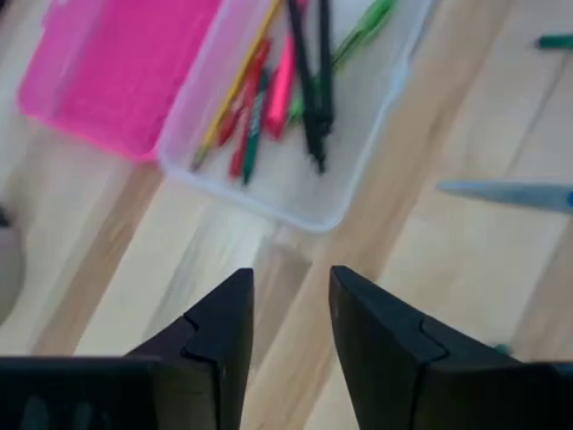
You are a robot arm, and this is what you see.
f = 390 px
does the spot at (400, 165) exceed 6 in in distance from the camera Yes
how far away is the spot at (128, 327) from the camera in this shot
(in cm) 28.2 cm
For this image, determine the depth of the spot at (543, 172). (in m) 0.261 m
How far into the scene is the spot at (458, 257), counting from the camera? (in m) 0.260 m
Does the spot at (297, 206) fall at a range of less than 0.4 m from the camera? Yes
